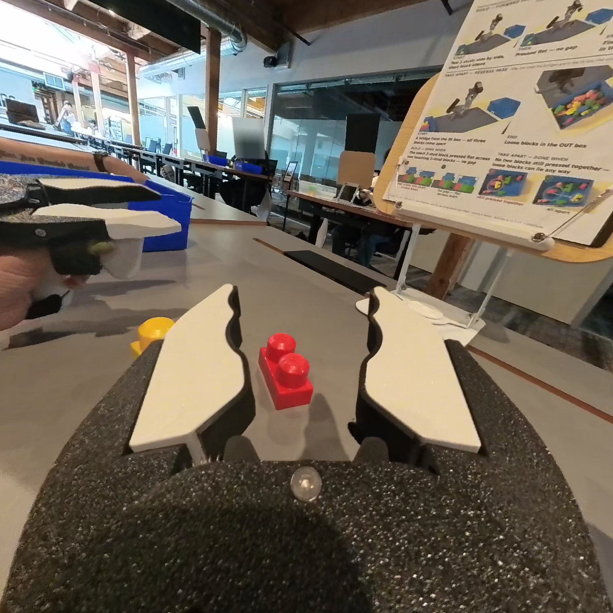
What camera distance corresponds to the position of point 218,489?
1.87 inches

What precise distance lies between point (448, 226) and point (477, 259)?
3.507m

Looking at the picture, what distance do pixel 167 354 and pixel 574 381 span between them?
50.3 centimetres

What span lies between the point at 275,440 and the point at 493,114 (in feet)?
1.639

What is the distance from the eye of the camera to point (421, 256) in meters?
3.859

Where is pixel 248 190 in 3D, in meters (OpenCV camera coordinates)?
(-0.771, -1.548, 3.421)

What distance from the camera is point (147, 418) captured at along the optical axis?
0.209ft

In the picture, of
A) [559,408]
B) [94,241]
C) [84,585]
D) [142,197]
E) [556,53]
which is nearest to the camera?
[84,585]

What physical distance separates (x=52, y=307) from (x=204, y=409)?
0.837 feet

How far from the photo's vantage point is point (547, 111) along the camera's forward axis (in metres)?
0.326

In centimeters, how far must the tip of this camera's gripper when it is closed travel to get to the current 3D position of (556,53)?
48.0

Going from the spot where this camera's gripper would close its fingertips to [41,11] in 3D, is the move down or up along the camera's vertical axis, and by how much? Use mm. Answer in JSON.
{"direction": "up", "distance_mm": 5171}

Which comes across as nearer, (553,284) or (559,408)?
(559,408)

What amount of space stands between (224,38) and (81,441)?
271.44 inches

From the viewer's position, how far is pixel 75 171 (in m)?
0.541

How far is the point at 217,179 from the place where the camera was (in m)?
3.906

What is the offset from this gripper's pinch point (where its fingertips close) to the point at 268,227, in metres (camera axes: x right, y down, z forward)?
(-0.129, -0.261, 0.743)

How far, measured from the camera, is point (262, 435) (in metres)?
0.193

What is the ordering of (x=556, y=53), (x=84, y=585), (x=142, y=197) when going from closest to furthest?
(x=84, y=585) → (x=142, y=197) → (x=556, y=53)

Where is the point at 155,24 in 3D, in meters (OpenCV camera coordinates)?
(-2.312, -4.328, 3.942)

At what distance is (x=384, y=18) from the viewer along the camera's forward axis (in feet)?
11.646

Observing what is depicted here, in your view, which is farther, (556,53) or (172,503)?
(556,53)

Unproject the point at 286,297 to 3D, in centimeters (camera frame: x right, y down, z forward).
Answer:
(-3.2, -1.5, 41.8)

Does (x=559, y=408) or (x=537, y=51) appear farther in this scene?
(x=537, y=51)

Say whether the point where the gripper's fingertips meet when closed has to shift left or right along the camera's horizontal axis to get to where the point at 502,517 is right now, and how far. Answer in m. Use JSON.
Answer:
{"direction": "right", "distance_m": 0.037}

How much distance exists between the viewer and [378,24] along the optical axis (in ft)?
11.884

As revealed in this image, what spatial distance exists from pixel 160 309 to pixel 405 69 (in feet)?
15.637
